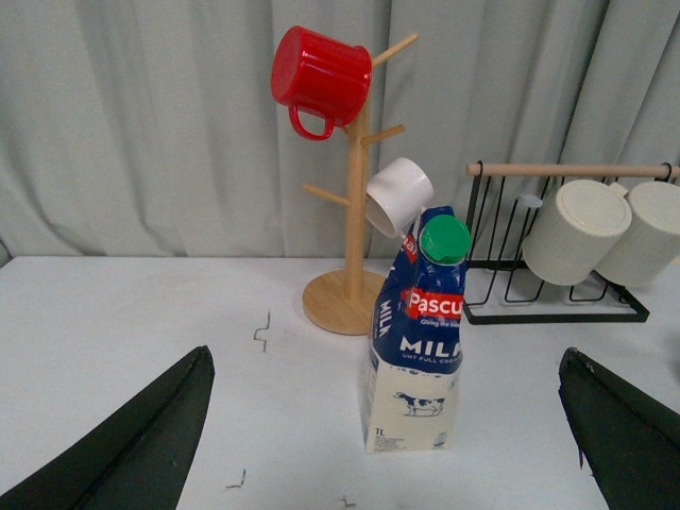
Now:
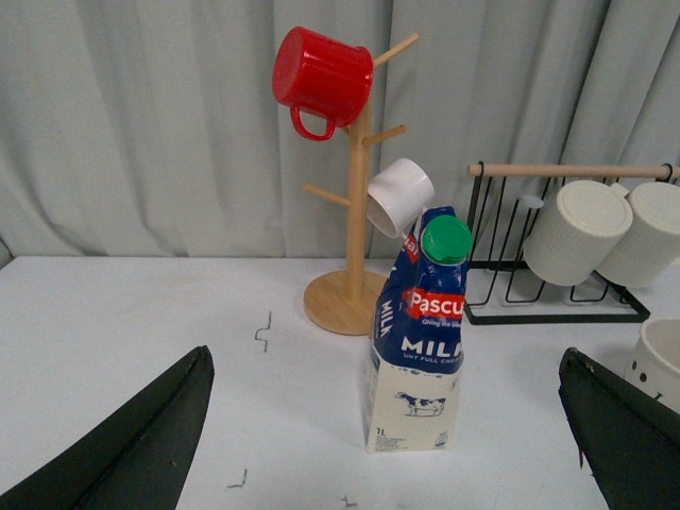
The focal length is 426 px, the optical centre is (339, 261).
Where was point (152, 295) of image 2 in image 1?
[151, 295]
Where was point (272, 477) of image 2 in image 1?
[271, 477]
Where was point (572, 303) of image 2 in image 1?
[571, 302]
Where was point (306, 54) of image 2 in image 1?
[304, 54]
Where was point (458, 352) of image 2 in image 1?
[457, 352]
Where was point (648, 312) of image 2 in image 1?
[648, 312]
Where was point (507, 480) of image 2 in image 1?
[506, 480]
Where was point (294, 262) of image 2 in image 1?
[293, 262]
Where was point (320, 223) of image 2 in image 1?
[319, 223]
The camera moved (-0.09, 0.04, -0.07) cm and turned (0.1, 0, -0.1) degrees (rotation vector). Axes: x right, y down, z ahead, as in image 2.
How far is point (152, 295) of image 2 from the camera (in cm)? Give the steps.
In image 1: (151, 295)
Lens distortion: small
With the camera's turn undone = (151, 295) rotated by (-0.1, 0, 0.1) degrees = (151, 295)
Shift in x = 151 − 152 = -1 px, too small to triangulate
Depth by eye ≈ 55.1 cm
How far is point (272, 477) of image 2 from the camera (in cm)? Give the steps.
In image 1: (271, 477)
Lens distortion: small
With the camera's turn undone = (271, 477) rotated by (-0.1, 0, 0.1) degrees = (271, 478)
Shift in x = 271 − 272 = -1 px, too small to triangulate
Depth by eye ≈ 33.7 cm
